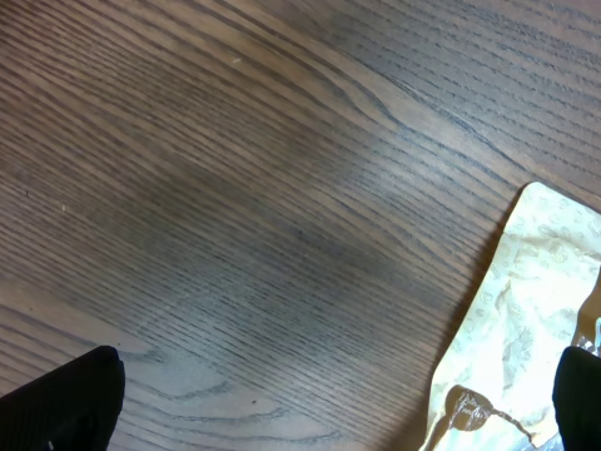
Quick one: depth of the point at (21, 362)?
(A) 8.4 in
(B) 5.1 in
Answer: A
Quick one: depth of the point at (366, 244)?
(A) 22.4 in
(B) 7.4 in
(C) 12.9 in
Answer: B
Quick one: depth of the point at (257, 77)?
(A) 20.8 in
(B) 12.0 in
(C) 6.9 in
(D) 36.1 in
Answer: C
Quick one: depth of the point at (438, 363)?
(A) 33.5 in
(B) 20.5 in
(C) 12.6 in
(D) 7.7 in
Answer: D
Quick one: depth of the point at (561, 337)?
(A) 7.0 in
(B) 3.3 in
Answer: A
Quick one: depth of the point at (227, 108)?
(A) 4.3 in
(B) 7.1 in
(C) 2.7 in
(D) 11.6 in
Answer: B
